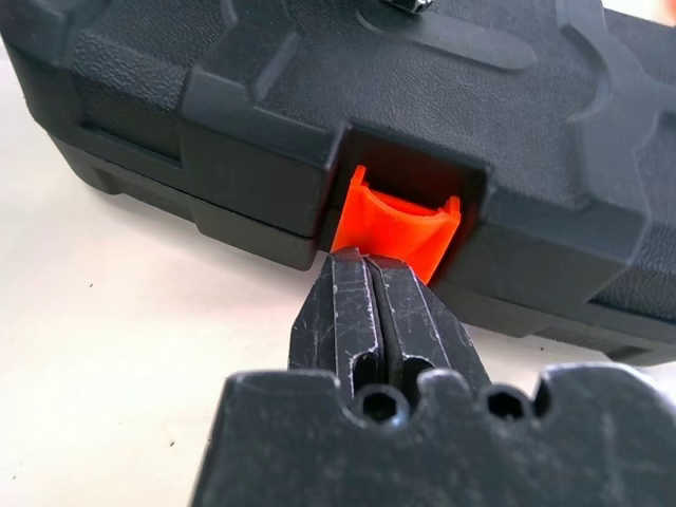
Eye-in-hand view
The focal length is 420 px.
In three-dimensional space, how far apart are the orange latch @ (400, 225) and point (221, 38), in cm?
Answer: about 6.9 cm
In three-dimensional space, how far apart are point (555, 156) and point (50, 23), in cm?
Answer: about 13.4 cm
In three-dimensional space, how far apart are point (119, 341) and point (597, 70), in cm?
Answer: about 17.2 cm
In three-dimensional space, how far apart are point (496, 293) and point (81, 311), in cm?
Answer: about 12.8 cm
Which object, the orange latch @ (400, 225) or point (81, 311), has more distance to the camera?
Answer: point (81, 311)
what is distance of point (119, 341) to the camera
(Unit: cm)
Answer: about 13.0 cm
